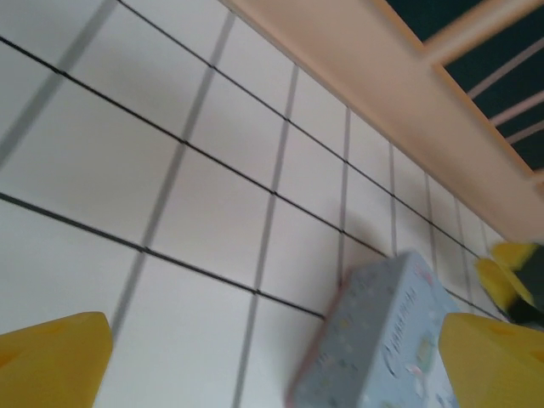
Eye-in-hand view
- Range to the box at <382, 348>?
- 24.8 centimeters
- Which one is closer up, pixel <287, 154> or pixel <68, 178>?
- pixel <68, 178>
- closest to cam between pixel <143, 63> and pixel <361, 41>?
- pixel <143, 63>
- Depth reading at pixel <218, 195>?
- 29.1 centimeters
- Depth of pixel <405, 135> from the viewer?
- 54.6 centimeters
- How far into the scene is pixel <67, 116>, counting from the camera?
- 23.3 centimeters
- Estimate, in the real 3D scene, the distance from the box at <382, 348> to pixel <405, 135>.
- 39.5 centimeters
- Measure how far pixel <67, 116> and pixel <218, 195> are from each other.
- 12.6 centimeters
